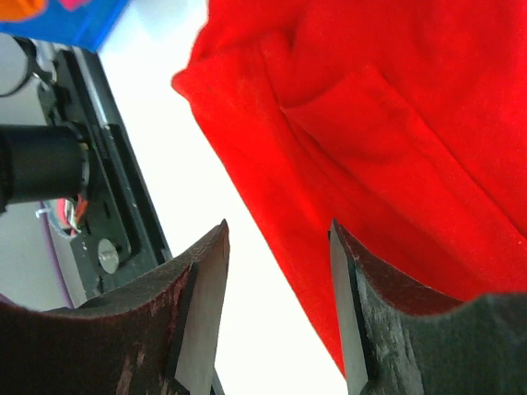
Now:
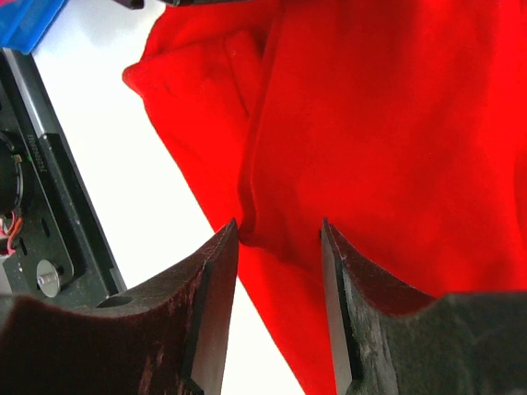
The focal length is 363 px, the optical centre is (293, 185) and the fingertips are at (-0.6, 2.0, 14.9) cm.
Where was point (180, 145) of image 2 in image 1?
[223, 143]
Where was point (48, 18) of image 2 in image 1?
[112, 17]
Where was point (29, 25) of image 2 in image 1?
[95, 25]
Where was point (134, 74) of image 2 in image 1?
[181, 79]
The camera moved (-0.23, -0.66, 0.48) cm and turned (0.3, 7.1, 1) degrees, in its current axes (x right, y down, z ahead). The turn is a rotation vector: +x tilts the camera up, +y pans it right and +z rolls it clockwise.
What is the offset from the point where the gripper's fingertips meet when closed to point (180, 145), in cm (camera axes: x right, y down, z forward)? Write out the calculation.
Same point in image 1: (223, 143)
Lens distortion: small
With the camera's turn undone = (223, 143) rotated by (-0.3, -7.1, -1) degrees = (174, 145)
Parallax in x = 174 - 180 = -6 px, too small to triangulate
Depth by eye ≈ 19.7 cm
Right of the camera = (x - centre x) · depth / focal length = (180 - 293) · 19.7 / 363 = -6.1 cm
Down from the camera = (y - centre y) · depth / focal length = (145 - 185) · 19.7 / 363 = -2.2 cm
From the fingertips = (right, down, depth) - fingertips = (-6.1, -2.2, 19.7) - (-0.6, 2.0, 14.9) = (-5.5, -4.2, 4.8) cm
Is that point where the fingertips would close? no
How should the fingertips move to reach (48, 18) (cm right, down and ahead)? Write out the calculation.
Same point in image 1: (112, 17)
Lens distortion: small
With the camera's turn undone = (112, 17) rotated by (-0.3, -7.1, -1) degrees = (49, 11)
Parallax in y = 11 - 18 = -7 px, too small to triangulate
Depth by eye ≈ 24.7 cm
Right of the camera ≈ -17.0 cm
Down from the camera ≈ -11.5 cm
From the fingertips = (right, down, depth) - fingertips = (-17.0, -11.5, 24.7) - (-0.6, 2.0, 14.9) = (-16.4, -13.5, 9.8) cm
Is that point where the fingertips would close? no
